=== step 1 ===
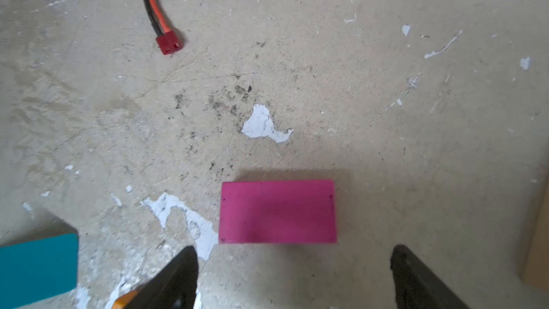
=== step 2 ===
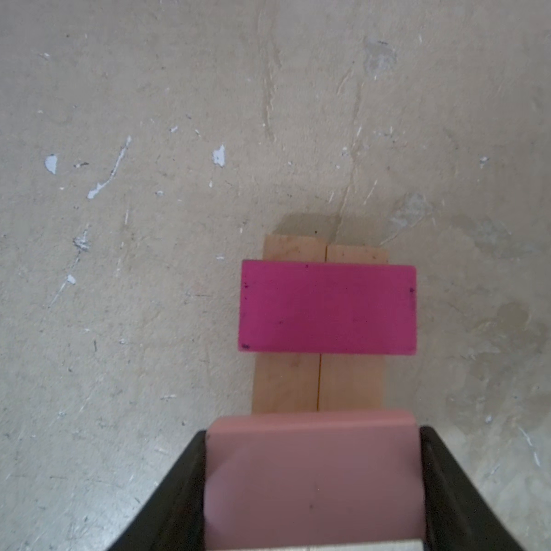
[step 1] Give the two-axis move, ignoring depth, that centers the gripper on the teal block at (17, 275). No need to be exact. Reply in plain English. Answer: The gripper is lined up with the teal block at (17, 275) once it moves 14 cm to the left and 4 cm down.
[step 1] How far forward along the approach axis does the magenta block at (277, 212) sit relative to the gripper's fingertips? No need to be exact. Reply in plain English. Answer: The along-axis distance from the fingertips to the magenta block at (277, 212) works out to 3 cm.
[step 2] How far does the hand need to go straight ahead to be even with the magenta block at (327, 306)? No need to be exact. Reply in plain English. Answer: In the gripper's forward direction, the gap from the tips to the magenta block at (327, 306) measures 3 cm.
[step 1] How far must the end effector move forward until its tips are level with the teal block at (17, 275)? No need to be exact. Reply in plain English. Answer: Along the tool axis, the teal block at (17, 275) sits beyond the tool tip by 2 cm.
